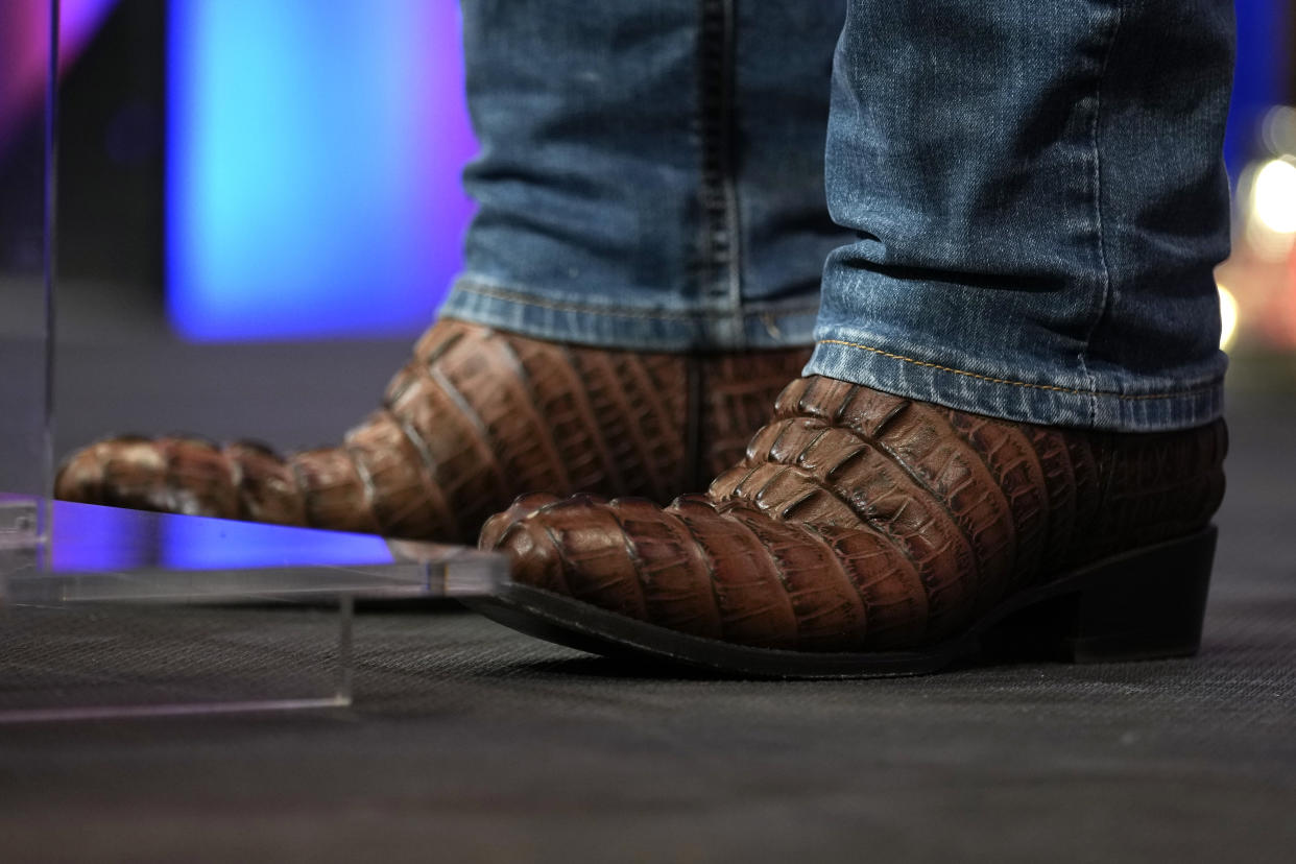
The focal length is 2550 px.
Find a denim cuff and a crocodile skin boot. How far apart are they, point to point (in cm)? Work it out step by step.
Denim cuff: at (1016, 390), depth ≈ 95.0 cm
Crocodile skin boot: at (465, 439), depth ≈ 113.8 cm
Difference across the image ≈ 21.9 cm
Depth difference = 113.8 − 95.0 = 18.8 cm
Straight-line distance = √(difference across the image² + depth difference²) = √(21.9² + 18.8²) = 28.9 cm
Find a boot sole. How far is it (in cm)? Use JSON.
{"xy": [1015, 628], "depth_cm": 99.5}
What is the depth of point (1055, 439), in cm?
95.1
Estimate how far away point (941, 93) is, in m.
0.946
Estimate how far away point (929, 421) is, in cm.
94.3
